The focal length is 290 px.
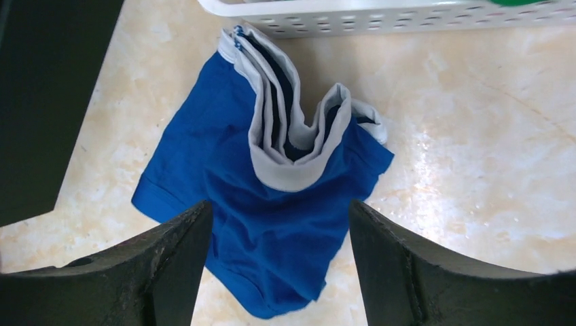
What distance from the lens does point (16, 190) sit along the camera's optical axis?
0.242 metres

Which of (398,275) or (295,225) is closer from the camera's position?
(398,275)

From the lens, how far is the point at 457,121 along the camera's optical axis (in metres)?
0.198

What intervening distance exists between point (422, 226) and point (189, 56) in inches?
8.74

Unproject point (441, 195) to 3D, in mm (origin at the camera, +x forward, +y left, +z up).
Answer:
(208, -109, -22)

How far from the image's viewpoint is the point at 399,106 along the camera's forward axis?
0.673ft

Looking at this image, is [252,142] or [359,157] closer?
[252,142]

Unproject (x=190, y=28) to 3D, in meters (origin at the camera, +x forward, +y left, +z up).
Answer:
(0.230, 0.077, 0.108)

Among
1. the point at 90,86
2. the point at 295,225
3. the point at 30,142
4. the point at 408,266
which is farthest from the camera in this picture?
the point at 90,86

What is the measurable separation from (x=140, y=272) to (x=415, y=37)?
0.679 ft

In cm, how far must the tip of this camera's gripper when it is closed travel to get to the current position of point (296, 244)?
5.2

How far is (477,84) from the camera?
192 millimetres

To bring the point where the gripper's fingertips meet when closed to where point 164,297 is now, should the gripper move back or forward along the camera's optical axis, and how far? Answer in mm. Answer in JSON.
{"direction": "back", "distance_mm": 62}

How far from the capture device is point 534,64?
184 millimetres

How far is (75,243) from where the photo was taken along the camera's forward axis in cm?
29.1

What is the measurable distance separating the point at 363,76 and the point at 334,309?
0.605ft

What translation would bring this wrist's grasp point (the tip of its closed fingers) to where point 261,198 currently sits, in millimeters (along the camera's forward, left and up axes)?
(39, 13, -1)

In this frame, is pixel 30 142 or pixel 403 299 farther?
pixel 30 142

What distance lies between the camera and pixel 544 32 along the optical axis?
18.0cm

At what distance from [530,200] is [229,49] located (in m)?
0.221

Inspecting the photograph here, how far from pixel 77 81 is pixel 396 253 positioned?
27.4cm

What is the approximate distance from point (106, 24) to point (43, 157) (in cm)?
12.5

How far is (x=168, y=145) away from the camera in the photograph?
0.792ft

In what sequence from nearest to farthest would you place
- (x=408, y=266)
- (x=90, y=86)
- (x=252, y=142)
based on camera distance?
(x=408, y=266) < (x=252, y=142) < (x=90, y=86)

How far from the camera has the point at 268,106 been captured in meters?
0.165

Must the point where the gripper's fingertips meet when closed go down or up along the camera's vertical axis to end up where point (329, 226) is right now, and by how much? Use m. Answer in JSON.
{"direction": "down", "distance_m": 0.020}

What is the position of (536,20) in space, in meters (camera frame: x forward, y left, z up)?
(0.166, -0.142, 0.082)
